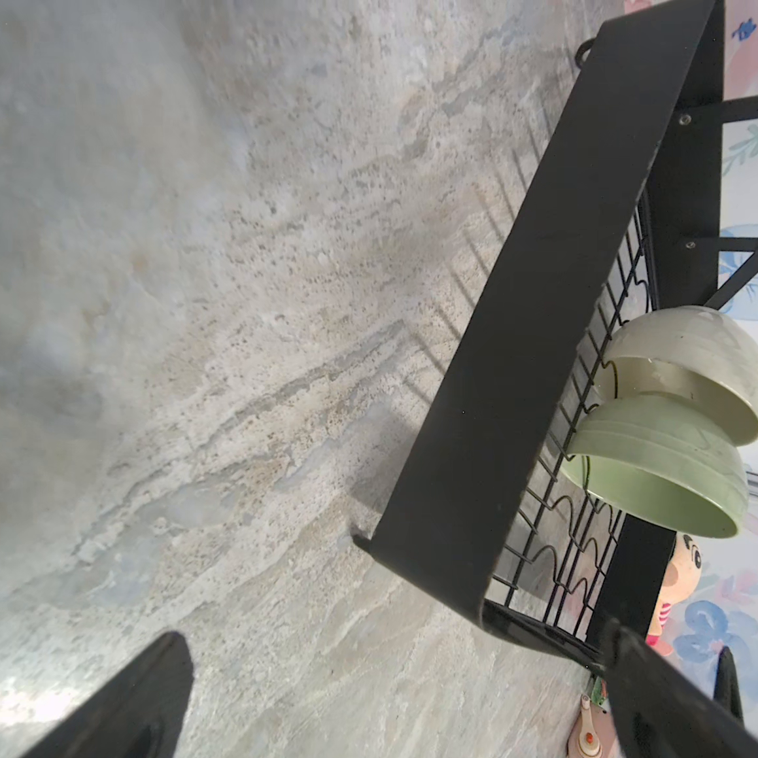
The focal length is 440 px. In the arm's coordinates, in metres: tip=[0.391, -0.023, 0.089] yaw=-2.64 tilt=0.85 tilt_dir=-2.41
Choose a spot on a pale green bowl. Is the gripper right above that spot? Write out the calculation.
Pale green bowl: pixel (652, 456)
Spot straight below the gripper: (230, 517)
Gap right in the image ≈ 0.216 m
Gap up in the image ≈ -0.030 m (as if seen from straight overhead; perspective puts the point's pixel above the landing spot)
Image right, in the arm's axes = (cos(yaw), sin(yaw)) = (cos(-2.64), sin(-2.64)) = (-0.877, -0.481)
Image up, in the arm's axes = (-sin(yaw), cos(yaw)) = (0.481, -0.877)
Move = gap right × image right + gap up × image up = 0.216 × (-0.877, -0.481) + (-0.030) × (0.481, -0.877) = (-0.204, -0.078) m
Target = tip + move = (0.391, -0.023) + (-0.204, -0.078) = (0.187, -0.101) m
Length of the move = √((-0.204)² + (-0.078)²) = 0.218 m
Lined up (within 0.02 m)? 0.218 ≥ 0.02, so no
